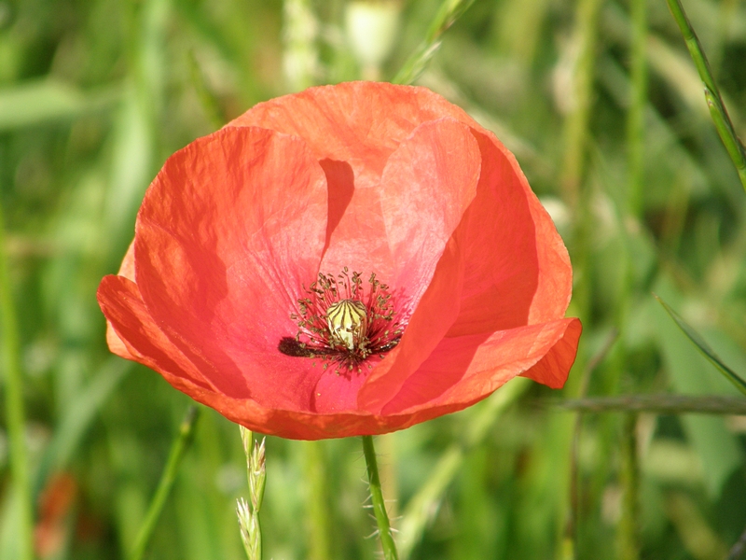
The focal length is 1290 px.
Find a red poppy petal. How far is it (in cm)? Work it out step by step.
Location: (236, 257)
Edge pixels: (230, 128), (239, 397)
Size in pixels = sqrt((239 - 230)**2 + (397 - 128)**2) = 269 px
Actual size ~ 4.0 cm
Depth = focal length * actual size / size in pixels = 1290 * 4.0 / 269 = 19.2 cm
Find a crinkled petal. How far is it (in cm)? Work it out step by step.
Location: (409, 245)
Edge pixels: (356, 407), (448, 119)
Size in pixels = sqrt((448 - 356)**2 + (407 - 119)**2) = 302 px
Actual size ~ 4.5 cm
Depth = focal length * actual size / size in pixels = 1290 * 4.5 / 302 = 19.2 cm
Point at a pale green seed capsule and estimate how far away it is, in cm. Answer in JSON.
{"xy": [348, 323], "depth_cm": 19.8}
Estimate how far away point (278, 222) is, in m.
0.202
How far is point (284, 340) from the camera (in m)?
0.203
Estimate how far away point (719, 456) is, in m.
0.218
